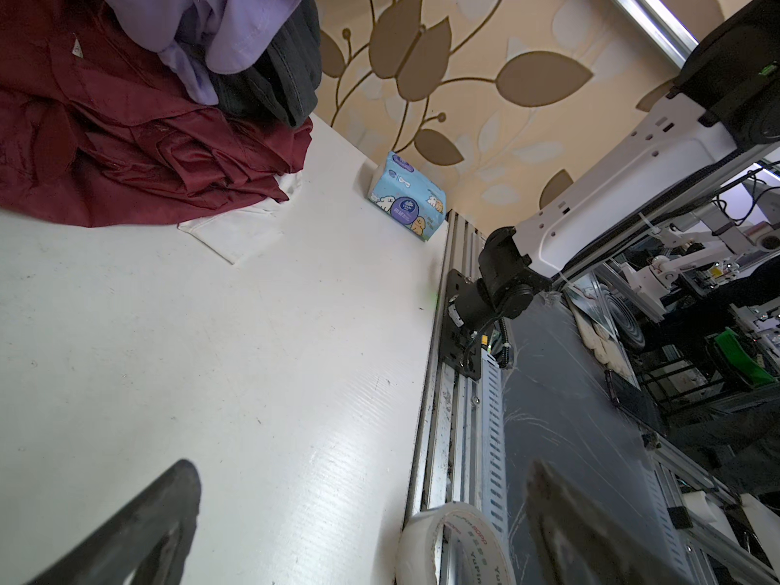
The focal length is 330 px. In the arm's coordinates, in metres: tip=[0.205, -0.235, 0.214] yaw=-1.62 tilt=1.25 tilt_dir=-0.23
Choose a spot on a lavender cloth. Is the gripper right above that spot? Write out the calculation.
Lavender cloth: pixel (236, 27)
Where the gripper would land: (218, 557)
Gap right in the image ≈ -0.108 m (as if seen from straight overhead; perspective puts the point's pixel right of the landing spot)
Gap up in the image ≈ 0.310 m
Image right, in the arm's axes = (cos(yaw), sin(yaw)) = (cos(-1.62), sin(-1.62)) = (-0.049, -0.999)
Image up, in the arm's axes = (-sin(yaw), cos(yaw)) = (0.999, -0.049)
Move = gap right × image right + gap up × image up = -0.108 × (-0.049, -0.999) + 0.310 × (0.999, -0.049) = (0.315, 0.093) m
Goal = tip + move = (0.205, -0.235) + (0.315, 0.093) = (0.520, -0.142) m
Distance to move = √(0.315² + 0.093²) = 0.328 m
Lined up (within 0.02 m)? 0.328 ≥ 0.02, so no
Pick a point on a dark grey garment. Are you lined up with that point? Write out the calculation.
Dark grey garment: pixel (275, 88)
Where the gripper would land: (218, 557)
Gap right in the image ≈ -0.069 m (as if seen from straight overhead; perspective puts the point's pixel right of the landing spot)
Gap up in the image ≈ 0.361 m
Image right, in the arm's axes = (cos(yaw), sin(yaw)) = (cos(-1.62), sin(-1.62)) = (-0.049, -0.999)
Image up, in the arm's axes = (-sin(yaw), cos(yaw)) = (0.999, -0.049)
Move = gap right × image right + gap up × image up = -0.069 × (-0.049, -0.999) + 0.361 × (0.999, -0.049) = (0.364, 0.051) m
Goal = tip + move = (0.205, -0.235) + (0.364, 0.051) = (0.569, -0.184) m
Distance to move = √(0.364² + 0.051²) = 0.368 m
Lined up (within 0.02 m)? 0.368 ≥ 0.02, so no
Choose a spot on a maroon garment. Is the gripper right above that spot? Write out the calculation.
Maroon garment: pixel (80, 141)
Where the gripper would land: (218, 557)
Gap right in the image ≈ -0.202 m
Gap up in the image ≈ 0.262 m
Image right, in the arm's axes = (cos(yaw), sin(yaw)) = (cos(-1.62), sin(-1.62)) = (-0.049, -0.999)
Image up, in the arm's axes = (-sin(yaw), cos(yaw)) = (0.999, -0.049)
Move = gap right × image right + gap up × image up = -0.202 × (-0.049, -0.999) + 0.262 × (0.999, -0.049) = (0.272, 0.189) m
Goal = tip + move = (0.205, -0.235) + (0.272, 0.189) = (0.477, -0.046) m
Distance to move = √(0.272² + 0.189²) = 0.331 m
Lined up (within 0.02 m)? 0.331 ≥ 0.02, so no
